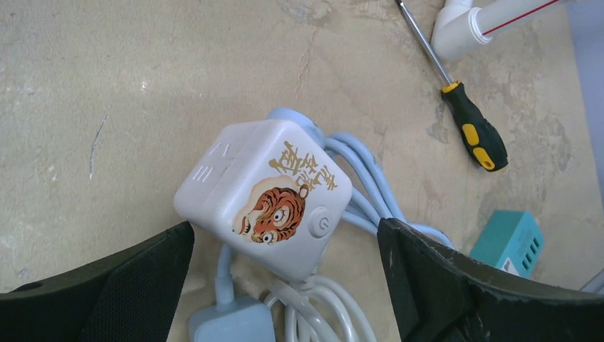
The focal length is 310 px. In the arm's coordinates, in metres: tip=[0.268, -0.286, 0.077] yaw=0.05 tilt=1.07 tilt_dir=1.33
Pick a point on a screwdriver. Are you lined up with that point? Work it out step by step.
Screwdriver: at (483, 142)
Spot straight below the gripper: (290, 223)
Offset right in the picture ≈ 0.224 m
Offset up in the picture ≈ 0.078 m
Picture right, in the arm's axes = (cos(yaw), sin(yaw)) = (cos(0.05), sin(0.05)) = (0.999, 0.050)
Picture up, in the arm's axes = (-sin(yaw), cos(yaw)) = (-0.050, 0.999)
Move = offset right × picture right + offset up × picture up = 0.224 × (0.999, 0.050) + 0.078 × (-0.050, 0.999) = (0.220, 0.089) m
Target = tip + move = (0.268, -0.286) + (0.220, 0.089) = (0.488, -0.197) m
Length of the move = √(0.220² + 0.089²) = 0.237 m
Lined up (within 0.02 m)? 0.237 ≥ 0.02, so no
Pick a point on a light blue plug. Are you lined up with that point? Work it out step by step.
Light blue plug: at (240, 323)
Spot straight below the gripper: (290, 223)
Offset right in the picture ≈ -0.012 m
Offset up in the picture ≈ -0.055 m
Picture right, in the arm's axes = (cos(yaw), sin(yaw)) = (cos(0.05), sin(0.05)) = (0.999, 0.050)
Picture up, in the arm's axes = (-sin(yaw), cos(yaw)) = (-0.050, 0.999)
Move = offset right × picture right + offset up × picture up = -0.012 × (0.999, 0.050) + (-0.055) × (-0.050, 0.999) = (-0.009, -0.056) m
Target = tip + move = (0.268, -0.286) + (-0.009, -0.056) = (0.259, -0.342) m
Length of the move = √((-0.009)² + (-0.056)²) = 0.057 m
Lined up (within 0.02 m)? 0.057 ≥ 0.02, so no
